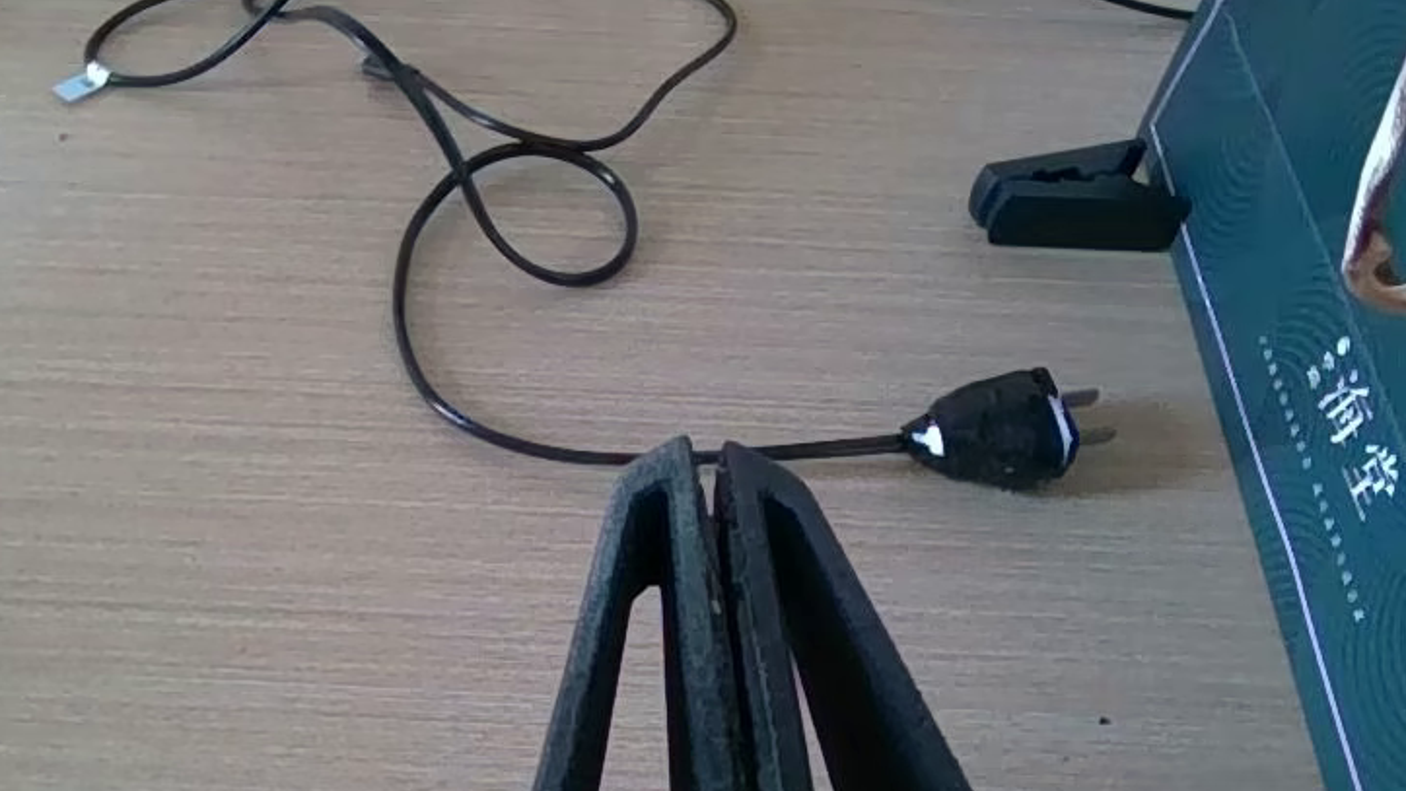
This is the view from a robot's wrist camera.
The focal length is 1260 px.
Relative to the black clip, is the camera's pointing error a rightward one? No
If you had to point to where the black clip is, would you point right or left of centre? Right
